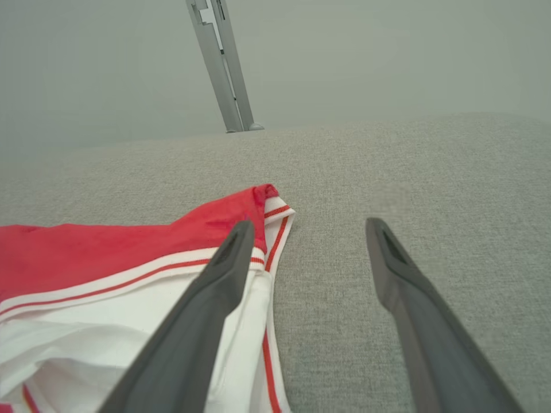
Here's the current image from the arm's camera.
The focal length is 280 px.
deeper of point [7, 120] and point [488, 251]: Point [7, 120].
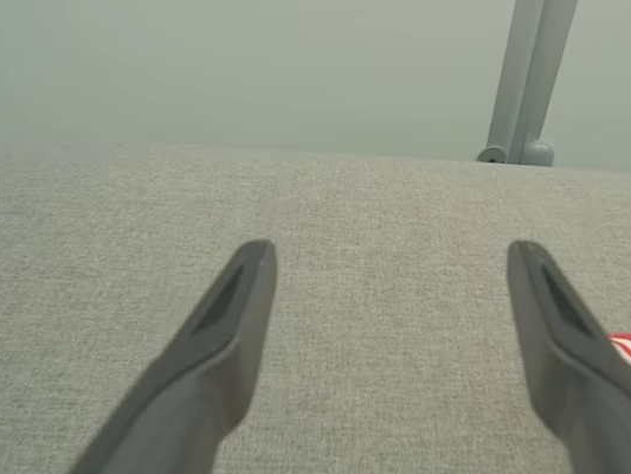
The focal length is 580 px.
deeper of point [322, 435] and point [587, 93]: Point [587, 93].
